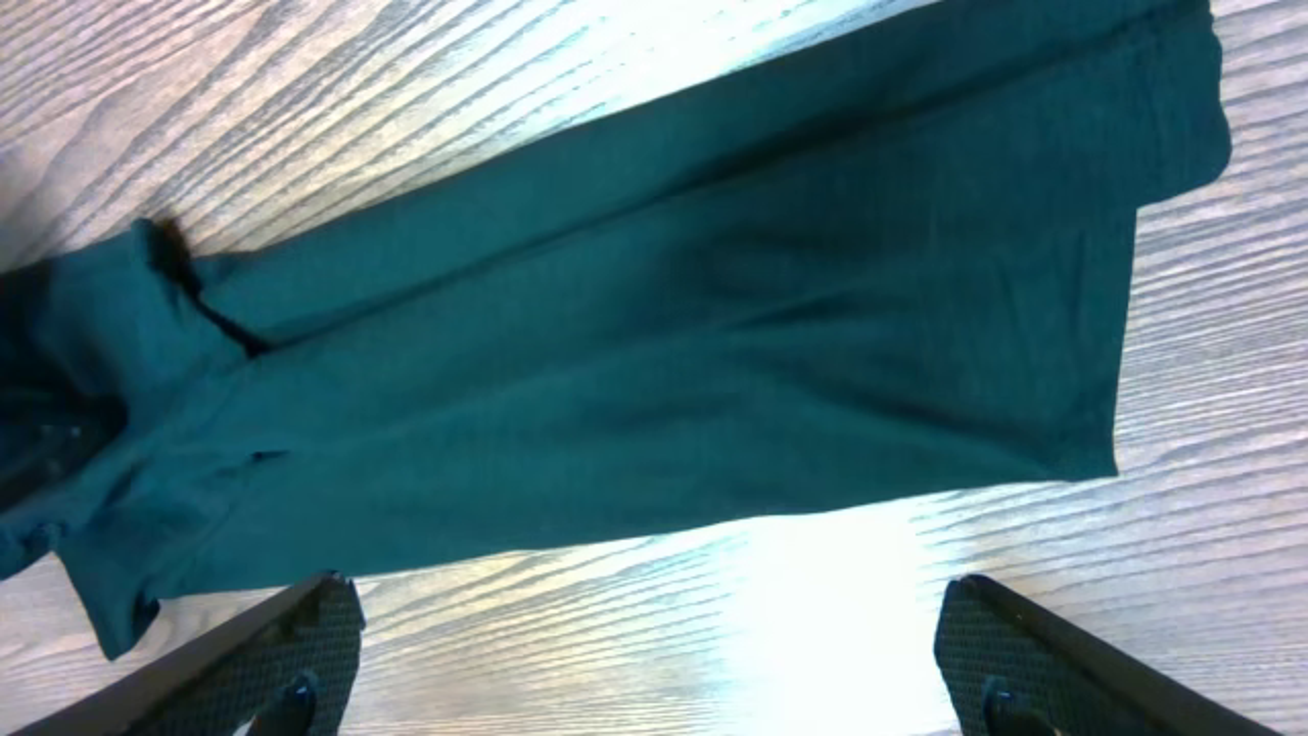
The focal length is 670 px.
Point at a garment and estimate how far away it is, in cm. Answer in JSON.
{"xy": [757, 305], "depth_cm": 27.4}
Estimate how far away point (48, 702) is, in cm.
54.6
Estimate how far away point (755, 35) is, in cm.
23.3
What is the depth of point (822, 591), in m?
0.338
